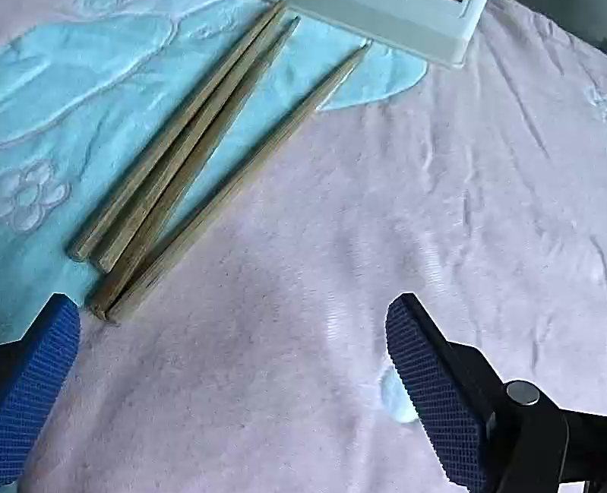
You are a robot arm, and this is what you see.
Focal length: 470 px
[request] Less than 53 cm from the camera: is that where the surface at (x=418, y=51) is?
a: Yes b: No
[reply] a
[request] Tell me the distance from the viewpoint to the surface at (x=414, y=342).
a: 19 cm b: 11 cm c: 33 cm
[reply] b
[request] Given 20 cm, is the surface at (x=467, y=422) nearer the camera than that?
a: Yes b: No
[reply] a
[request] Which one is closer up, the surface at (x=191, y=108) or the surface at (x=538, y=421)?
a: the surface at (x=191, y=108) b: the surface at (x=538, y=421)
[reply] b
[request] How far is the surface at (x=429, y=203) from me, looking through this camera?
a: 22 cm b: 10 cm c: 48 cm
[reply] a
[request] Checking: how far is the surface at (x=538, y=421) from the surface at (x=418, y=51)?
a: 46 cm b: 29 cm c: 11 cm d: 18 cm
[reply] b
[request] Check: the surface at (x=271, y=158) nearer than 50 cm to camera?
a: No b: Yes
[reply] b
